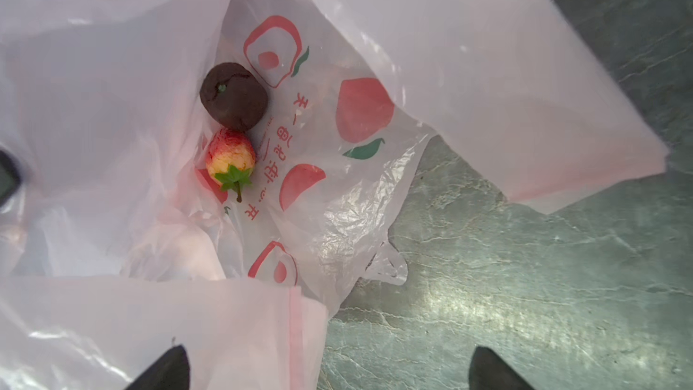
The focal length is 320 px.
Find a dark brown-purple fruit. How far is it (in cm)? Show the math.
Pixel: (234, 95)
Endpoints: (214, 119), (252, 75)
Size in pixels = √((252 − 214)² + (119 − 75)²) = 58 px
True size ≈ 5.3 cm
Distance from the camera = focal length × true size ÷ size in pixels = 320 × 5.3 ÷ 58 = 29.2 cm
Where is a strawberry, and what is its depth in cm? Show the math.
Pixel: (231, 158)
Endpoints: (205, 159), (252, 169)
Size in pixels = √((252 − 205)² + (169 − 159)²) = 48 px
True size ≈ 4.7 cm
Distance from the camera = focal length × true size ÷ size in pixels = 320 × 4.7 ÷ 48 = 31.3 cm
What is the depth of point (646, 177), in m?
0.17
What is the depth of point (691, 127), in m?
0.16
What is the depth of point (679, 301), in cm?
16.1
